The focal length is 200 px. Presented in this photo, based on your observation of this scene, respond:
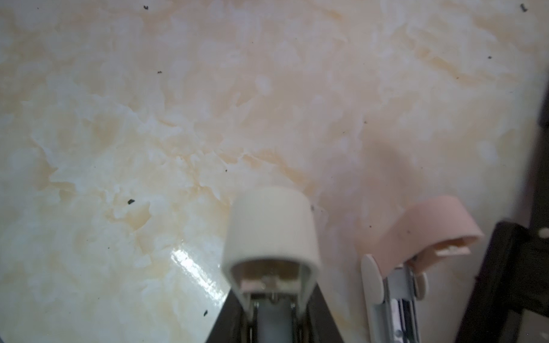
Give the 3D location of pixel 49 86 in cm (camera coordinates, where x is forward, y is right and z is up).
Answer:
(17.0, -19.0, 6.8)

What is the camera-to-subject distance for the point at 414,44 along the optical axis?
6.62 inches

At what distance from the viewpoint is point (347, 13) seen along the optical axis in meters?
0.17

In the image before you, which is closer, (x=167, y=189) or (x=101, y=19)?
(x=167, y=189)

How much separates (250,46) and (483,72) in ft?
0.61

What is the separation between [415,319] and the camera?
118 mm

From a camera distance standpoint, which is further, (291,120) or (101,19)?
(101,19)

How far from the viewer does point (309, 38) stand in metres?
0.17

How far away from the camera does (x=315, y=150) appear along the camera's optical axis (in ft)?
0.50

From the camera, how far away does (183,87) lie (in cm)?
16.6

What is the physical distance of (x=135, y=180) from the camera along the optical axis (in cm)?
15.3

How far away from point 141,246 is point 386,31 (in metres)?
0.25

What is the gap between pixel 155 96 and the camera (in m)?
0.17

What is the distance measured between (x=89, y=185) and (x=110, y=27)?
0.13 metres

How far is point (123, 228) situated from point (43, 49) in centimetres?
17.0

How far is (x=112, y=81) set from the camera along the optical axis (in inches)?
6.66

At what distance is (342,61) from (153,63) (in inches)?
6.21

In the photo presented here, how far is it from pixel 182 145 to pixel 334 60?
0.451ft

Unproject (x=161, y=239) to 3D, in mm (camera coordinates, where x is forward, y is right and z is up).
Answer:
(145, -82, -46)

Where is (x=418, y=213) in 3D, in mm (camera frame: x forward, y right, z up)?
(83, 59, -16)

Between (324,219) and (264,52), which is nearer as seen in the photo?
(324,219)
